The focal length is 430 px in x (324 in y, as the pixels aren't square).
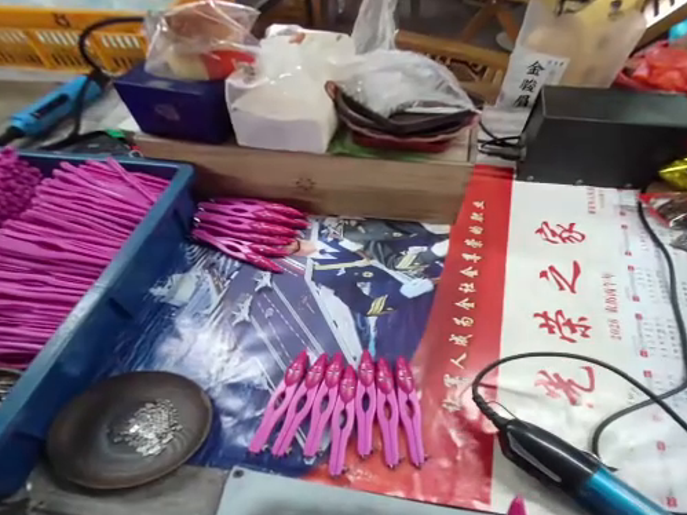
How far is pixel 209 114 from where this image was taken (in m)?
0.45

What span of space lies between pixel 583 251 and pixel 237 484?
452 mm

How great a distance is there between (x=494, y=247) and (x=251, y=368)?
306mm

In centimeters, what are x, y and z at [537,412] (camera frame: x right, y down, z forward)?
(16.0, 16.6, 32.1)

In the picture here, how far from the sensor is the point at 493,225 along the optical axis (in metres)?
0.51

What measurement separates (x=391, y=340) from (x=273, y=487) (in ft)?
0.61

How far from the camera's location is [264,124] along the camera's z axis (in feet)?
1.47

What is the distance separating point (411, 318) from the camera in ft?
1.33

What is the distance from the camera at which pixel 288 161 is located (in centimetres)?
48.9

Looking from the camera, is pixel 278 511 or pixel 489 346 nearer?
pixel 278 511

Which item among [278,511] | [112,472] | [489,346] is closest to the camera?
[278,511]

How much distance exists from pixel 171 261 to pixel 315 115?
0.773 ft

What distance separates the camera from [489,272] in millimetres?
453

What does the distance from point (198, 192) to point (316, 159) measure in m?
0.15

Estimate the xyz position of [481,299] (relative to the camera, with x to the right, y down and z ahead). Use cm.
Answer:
(13.8, 5.6, 42.3)

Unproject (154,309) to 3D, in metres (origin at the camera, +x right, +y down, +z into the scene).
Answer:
(-0.182, 0.068, 0.427)

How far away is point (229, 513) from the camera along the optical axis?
0.26 m

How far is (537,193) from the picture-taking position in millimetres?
554

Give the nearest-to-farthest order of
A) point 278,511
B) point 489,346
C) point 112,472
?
point 278,511, point 112,472, point 489,346

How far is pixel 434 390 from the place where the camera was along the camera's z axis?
33.7 cm

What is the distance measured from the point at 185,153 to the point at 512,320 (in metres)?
0.40
